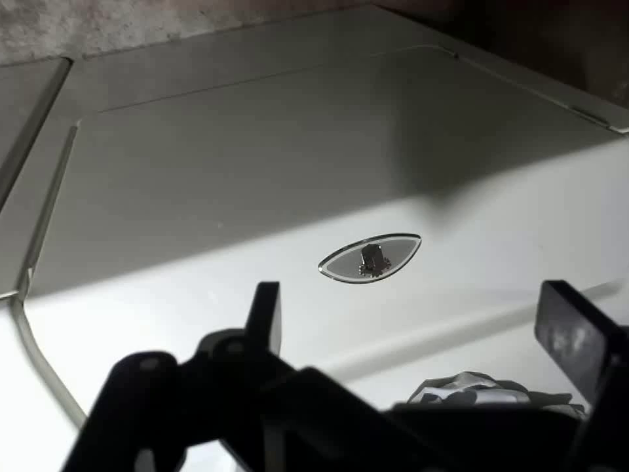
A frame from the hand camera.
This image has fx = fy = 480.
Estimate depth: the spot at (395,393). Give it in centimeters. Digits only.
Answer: 44.5
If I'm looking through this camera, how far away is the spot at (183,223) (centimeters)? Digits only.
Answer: 43.7
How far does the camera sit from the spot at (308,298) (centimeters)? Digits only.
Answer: 41.2
